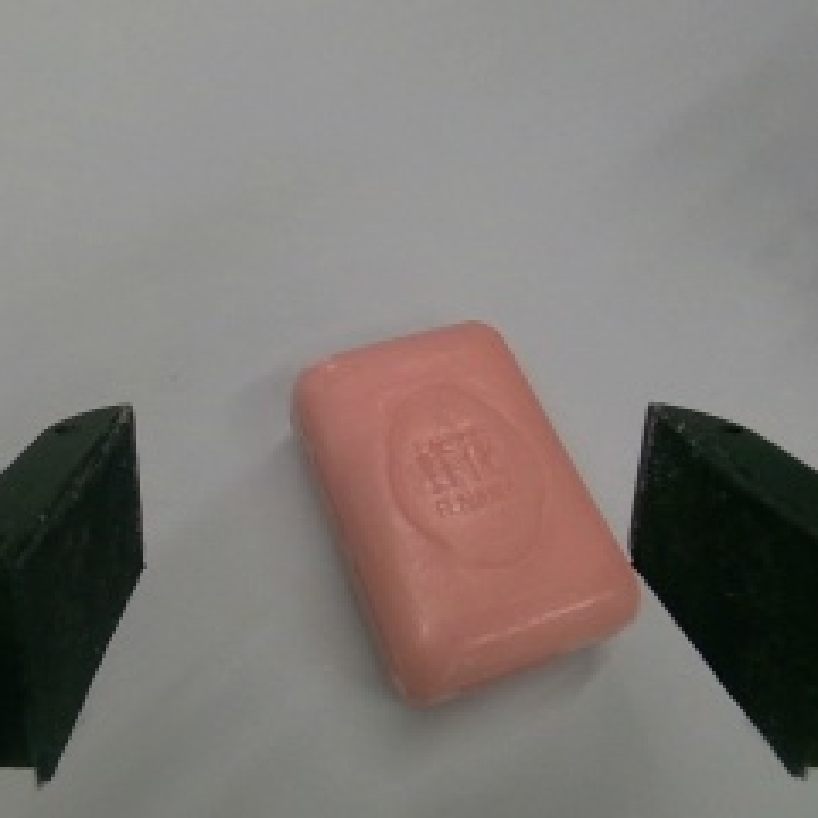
Q1. Longest side of the pink soap bar — how long?
1. 7.4 centimeters
2. 1.8 centimeters
3. 3.6 centimeters
A1. 1

Q2. Give me the width of the pink soap bar, please.
1. 5.0 centimeters
2. 9.0 centimeters
A2. 1

